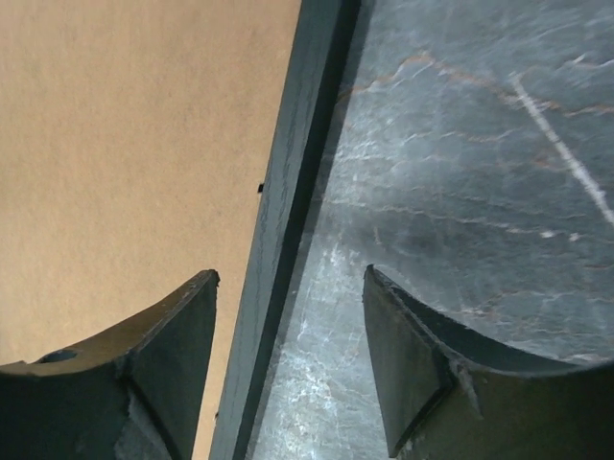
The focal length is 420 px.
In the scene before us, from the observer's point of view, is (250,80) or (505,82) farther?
(250,80)

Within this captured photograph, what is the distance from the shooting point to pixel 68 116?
0.227m

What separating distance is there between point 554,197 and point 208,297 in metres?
0.112

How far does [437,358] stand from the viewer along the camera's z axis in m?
0.073

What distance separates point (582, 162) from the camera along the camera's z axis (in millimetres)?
124

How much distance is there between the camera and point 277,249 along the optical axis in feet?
0.589

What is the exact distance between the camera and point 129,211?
22.1 centimetres

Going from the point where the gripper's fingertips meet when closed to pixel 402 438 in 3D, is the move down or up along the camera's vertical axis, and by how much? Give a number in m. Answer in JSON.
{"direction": "down", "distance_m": 0.031}

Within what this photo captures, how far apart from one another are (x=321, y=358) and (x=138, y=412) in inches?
4.95

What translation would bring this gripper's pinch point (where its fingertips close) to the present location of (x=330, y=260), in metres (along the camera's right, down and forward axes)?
(0.016, -0.005, 0.026)

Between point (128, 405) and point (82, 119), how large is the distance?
20.1 centimetres

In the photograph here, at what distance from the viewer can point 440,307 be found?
0.513 feet

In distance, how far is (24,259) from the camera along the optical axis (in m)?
0.293

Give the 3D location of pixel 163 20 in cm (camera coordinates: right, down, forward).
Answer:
(-6.3, -9.2, 18.0)

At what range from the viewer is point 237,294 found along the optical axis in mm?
199

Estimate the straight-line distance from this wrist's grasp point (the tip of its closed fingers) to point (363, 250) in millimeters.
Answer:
35

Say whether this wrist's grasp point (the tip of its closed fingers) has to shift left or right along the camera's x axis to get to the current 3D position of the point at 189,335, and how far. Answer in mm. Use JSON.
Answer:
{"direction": "left", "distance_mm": 24}

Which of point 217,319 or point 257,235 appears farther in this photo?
point 217,319

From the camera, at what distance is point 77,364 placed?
6.5 cm

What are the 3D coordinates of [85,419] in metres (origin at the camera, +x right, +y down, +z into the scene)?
(-0.030, 0.026, 0.055)

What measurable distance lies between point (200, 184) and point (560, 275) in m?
0.146

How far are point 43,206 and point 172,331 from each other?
0.224 metres

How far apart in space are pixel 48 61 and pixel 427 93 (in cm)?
20.9

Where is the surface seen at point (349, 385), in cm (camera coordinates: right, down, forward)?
(1.9, 7.0, 18.6)

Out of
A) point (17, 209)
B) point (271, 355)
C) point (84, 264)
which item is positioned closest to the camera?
point (271, 355)

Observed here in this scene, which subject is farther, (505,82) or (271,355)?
(271,355)

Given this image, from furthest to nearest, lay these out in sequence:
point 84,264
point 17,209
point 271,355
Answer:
point 17,209 → point 84,264 → point 271,355
